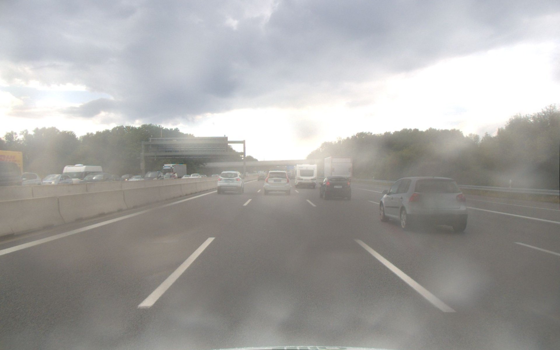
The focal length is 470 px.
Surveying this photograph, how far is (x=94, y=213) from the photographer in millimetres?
16274

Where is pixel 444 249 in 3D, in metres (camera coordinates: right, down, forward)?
(3.38, 1.56, 9.94)

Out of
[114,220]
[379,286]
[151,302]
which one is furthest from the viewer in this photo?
[114,220]

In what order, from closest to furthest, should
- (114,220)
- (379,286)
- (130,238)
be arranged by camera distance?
(379,286)
(130,238)
(114,220)

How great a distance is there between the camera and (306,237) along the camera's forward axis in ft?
37.6

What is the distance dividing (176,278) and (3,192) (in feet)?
49.8

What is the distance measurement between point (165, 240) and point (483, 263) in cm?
668

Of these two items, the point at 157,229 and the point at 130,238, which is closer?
the point at 130,238

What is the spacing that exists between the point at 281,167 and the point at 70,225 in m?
20.3

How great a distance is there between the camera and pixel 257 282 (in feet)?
22.0

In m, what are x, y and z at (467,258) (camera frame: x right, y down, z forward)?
(3.39, 1.53, 8.71)

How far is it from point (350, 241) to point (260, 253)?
255 cm

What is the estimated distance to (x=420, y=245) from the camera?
1044 centimetres

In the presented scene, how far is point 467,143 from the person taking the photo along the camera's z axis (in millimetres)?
69150

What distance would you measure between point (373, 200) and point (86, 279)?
22872mm

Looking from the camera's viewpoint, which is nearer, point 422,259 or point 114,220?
point 422,259

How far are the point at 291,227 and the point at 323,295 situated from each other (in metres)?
7.67

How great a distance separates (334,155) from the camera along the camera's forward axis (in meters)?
54.4

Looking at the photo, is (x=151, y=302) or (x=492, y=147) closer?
(x=151, y=302)

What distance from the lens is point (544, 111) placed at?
49.9 metres

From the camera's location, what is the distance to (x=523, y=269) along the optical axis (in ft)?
25.6

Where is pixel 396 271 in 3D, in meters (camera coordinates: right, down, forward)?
(1.81, 1.52, 7.59)

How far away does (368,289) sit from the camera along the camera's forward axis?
6.32m
